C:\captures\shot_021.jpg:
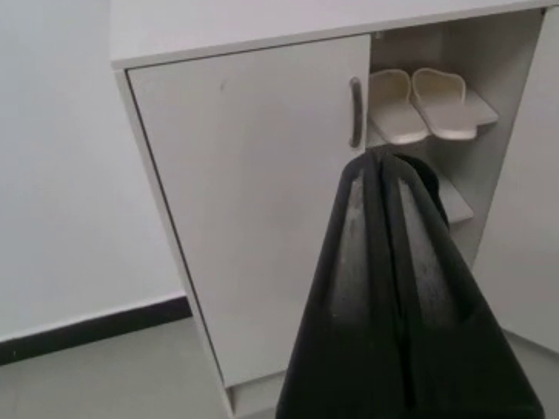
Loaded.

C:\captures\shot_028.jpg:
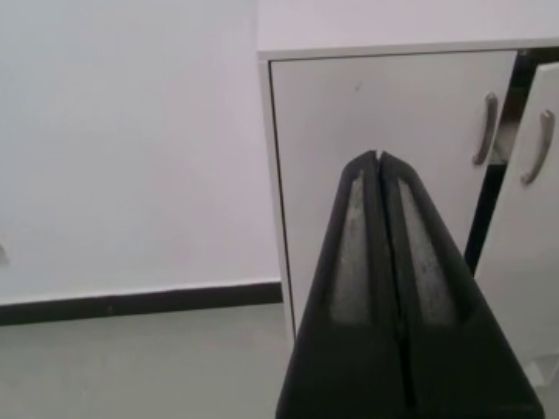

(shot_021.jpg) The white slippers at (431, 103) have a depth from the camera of 28.5 in.
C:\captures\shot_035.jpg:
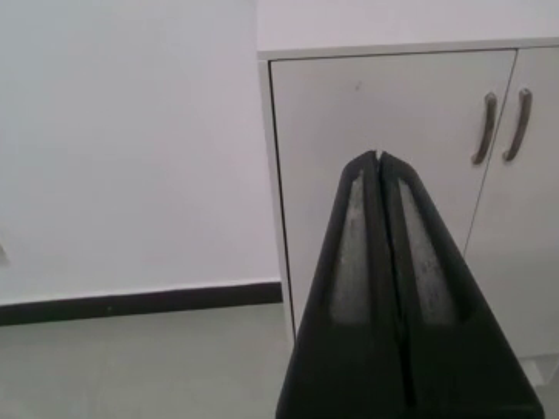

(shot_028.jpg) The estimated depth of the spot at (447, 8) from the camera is 20.0 in.
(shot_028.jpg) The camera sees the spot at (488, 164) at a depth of 22.4 in.
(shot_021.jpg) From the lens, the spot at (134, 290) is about 42.8 in away.
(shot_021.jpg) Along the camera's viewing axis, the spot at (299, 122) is 21.8 in out.
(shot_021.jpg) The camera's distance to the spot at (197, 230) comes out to 24.4 in.
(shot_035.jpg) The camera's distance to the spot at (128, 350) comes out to 44.9 in.
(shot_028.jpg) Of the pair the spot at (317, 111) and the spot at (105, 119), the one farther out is the spot at (105, 119).
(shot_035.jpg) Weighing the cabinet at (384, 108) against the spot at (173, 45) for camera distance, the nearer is the cabinet at (384, 108).
